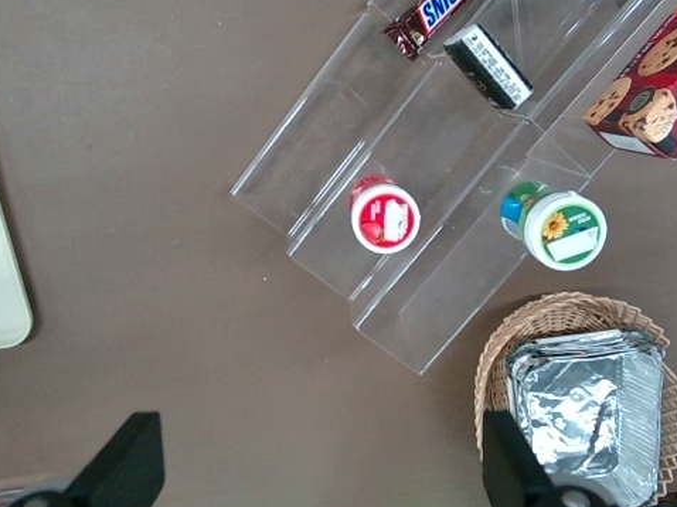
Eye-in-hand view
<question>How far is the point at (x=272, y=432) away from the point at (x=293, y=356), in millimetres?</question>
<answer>100 mm</answer>
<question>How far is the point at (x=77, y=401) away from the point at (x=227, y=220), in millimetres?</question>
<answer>277 mm</answer>
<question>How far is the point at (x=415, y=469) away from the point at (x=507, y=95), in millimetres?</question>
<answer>473 mm</answer>
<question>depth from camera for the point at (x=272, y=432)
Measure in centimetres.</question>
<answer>67.8 cm</answer>
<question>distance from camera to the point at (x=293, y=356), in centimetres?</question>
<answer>65.3 cm</answer>
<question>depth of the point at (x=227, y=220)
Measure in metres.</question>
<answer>0.608 m</answer>
